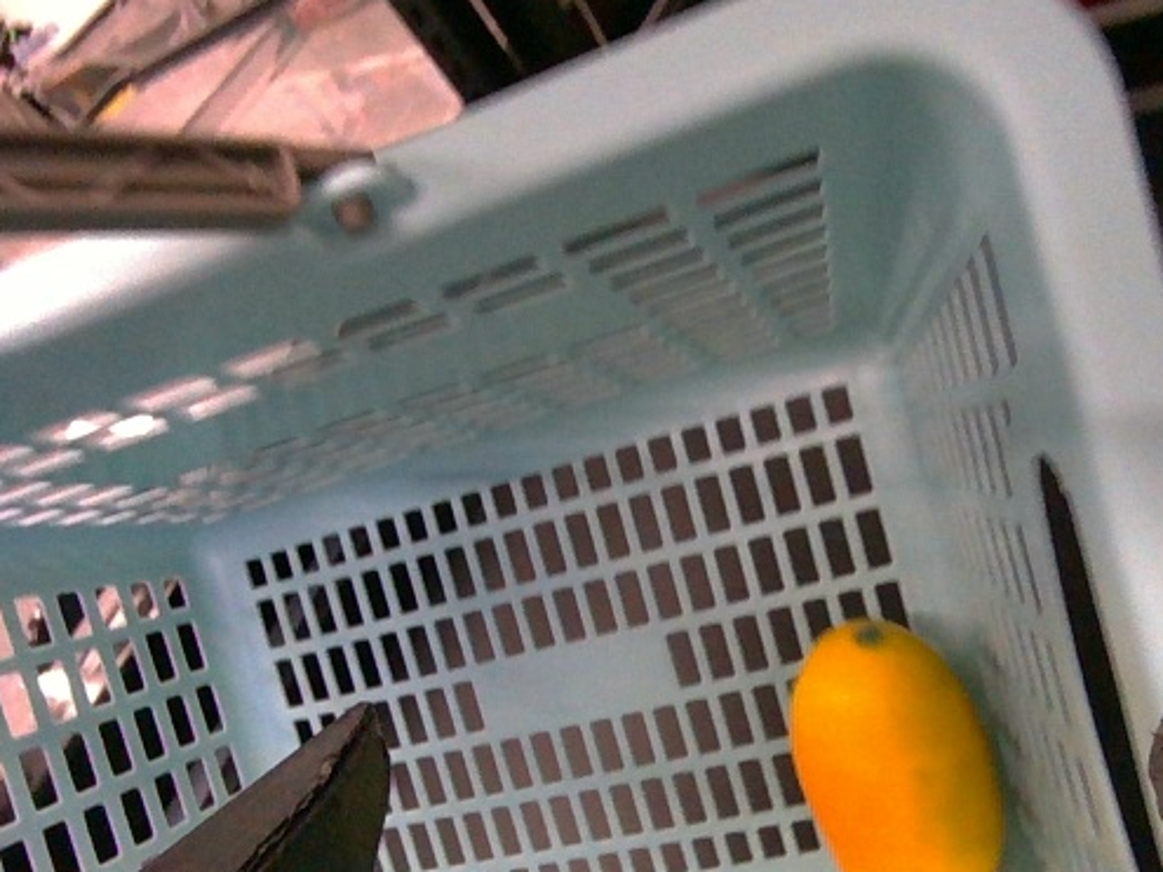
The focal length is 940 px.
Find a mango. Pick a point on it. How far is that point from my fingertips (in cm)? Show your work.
Where the fingertips would meet: pixel (743, 727), depth ≈ 10.0 cm
Mango: pixel (893, 765), depth ≈ 30.2 cm
Ahead = object depth - fingertip depth = 30.2 - 10.0 = 20.2 cm
Right of the fingertips ≈ 6.4 cm
Down from the fingertips ≈ 5.8 cm
Total distance = sqrt(ahead^2 + right^2 + down^2) = sqrt(20.2^2 + 6.4^2 + 5.8^2) = 22.0 cm
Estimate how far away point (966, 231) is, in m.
0.18
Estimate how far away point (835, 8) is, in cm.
14.5
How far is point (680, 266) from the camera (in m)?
0.22
